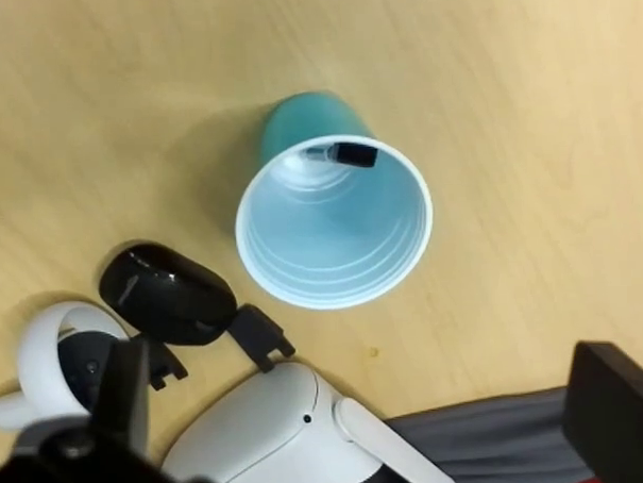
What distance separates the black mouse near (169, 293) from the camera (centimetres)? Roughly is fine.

48

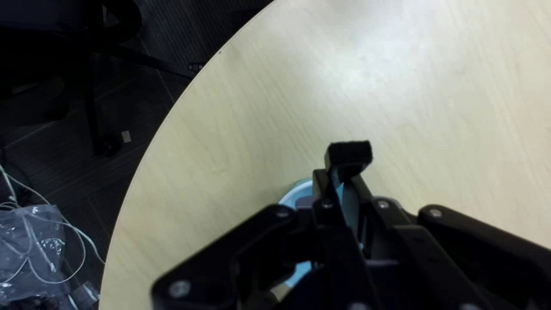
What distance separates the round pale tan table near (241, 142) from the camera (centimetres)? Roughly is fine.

36

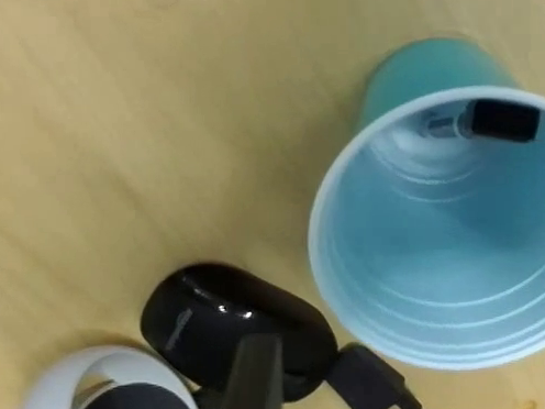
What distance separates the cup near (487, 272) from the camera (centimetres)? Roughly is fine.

28

